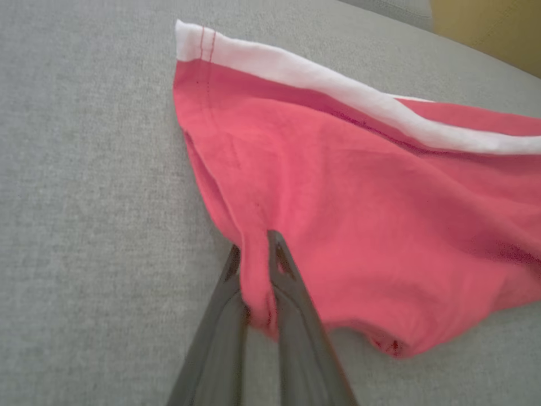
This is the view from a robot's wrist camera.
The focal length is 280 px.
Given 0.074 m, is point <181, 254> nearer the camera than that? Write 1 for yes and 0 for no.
0
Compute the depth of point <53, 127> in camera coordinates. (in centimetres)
12.0 cm
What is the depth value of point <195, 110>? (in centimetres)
14.0 cm
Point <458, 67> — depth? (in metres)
0.292 m
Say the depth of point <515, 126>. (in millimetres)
198 mm
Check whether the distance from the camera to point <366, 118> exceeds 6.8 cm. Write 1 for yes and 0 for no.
1
